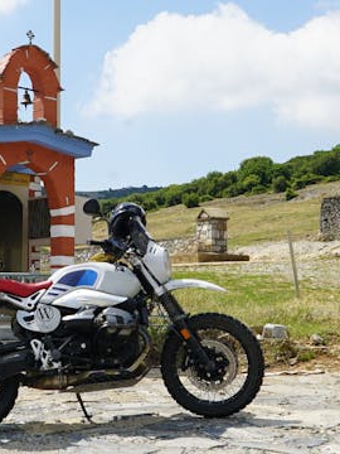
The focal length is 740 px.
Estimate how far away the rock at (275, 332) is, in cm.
976.6
